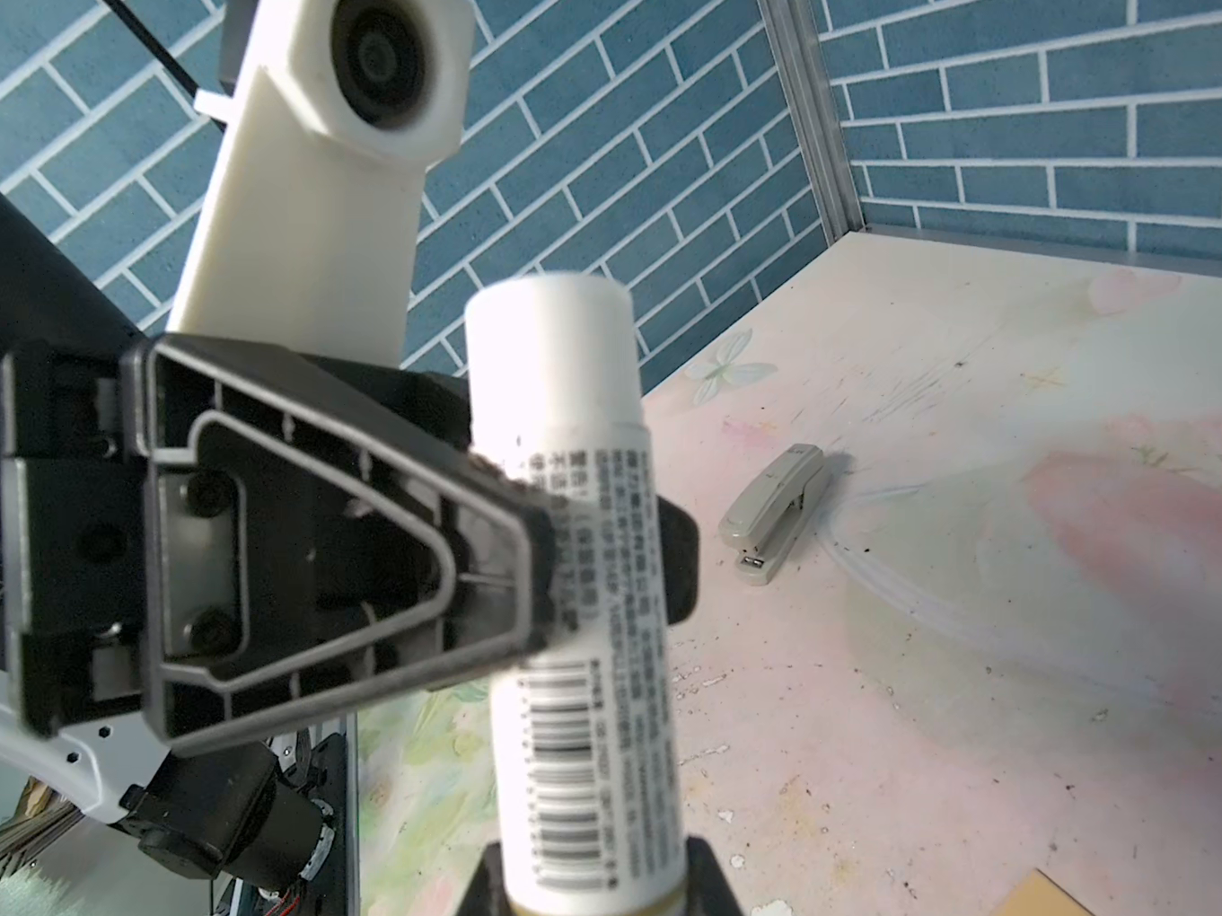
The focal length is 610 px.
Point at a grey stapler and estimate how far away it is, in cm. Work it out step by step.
Pixel: (769, 515)
Edges: (736, 567), (812, 445)
Apparent size = √((812 − 736)² + (567 − 445)²) = 144 px
Physical size ≈ 10.0 cm
Distance = focal length × physical size ÷ apparent size = 610 × 10.0 ÷ 144 = 42.4 cm
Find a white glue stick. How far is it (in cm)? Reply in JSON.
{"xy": [589, 797], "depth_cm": 7.3}
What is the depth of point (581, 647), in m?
0.073
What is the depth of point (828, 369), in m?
0.551
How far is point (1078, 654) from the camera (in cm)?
30.1
